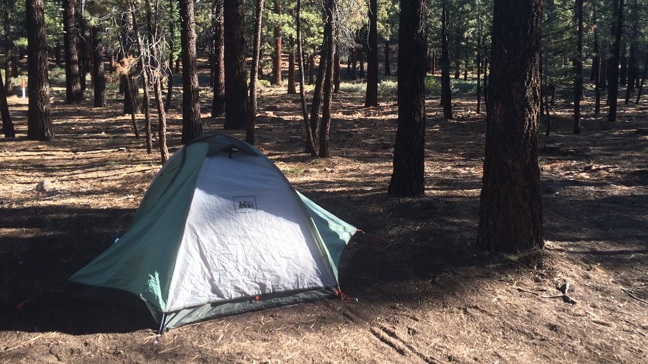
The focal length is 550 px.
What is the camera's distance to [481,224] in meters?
6.80

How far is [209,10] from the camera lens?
77.5 ft

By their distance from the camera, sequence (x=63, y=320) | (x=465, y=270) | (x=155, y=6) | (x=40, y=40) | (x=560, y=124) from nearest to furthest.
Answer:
1. (x=63, y=320)
2. (x=465, y=270)
3. (x=155, y=6)
4. (x=40, y=40)
5. (x=560, y=124)

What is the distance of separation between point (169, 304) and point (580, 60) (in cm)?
1856

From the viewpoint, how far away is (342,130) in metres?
18.6

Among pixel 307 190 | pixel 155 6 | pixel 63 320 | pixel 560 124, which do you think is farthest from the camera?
pixel 560 124

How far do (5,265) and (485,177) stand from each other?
6.02 m

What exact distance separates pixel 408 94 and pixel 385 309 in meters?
4.03

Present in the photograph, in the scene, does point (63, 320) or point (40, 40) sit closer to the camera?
point (63, 320)

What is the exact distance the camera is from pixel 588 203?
930 cm

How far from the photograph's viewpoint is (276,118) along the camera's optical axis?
20.5 meters

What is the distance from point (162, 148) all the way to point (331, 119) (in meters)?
9.75

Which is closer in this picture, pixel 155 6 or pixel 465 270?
pixel 465 270

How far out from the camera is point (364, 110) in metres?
24.0

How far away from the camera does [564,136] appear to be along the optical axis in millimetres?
20078

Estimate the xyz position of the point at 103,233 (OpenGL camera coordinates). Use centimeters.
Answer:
(-330, -78, -829)

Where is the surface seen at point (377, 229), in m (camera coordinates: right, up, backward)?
(0.77, -0.68, -7.94)

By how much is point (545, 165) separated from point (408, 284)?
8.56 metres

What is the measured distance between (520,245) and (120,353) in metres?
4.53

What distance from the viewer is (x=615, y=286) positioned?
608 cm

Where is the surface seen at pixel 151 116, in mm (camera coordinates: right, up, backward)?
(-7065, 2671, -22750)

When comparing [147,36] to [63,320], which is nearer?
[63,320]

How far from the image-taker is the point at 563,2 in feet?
95.8
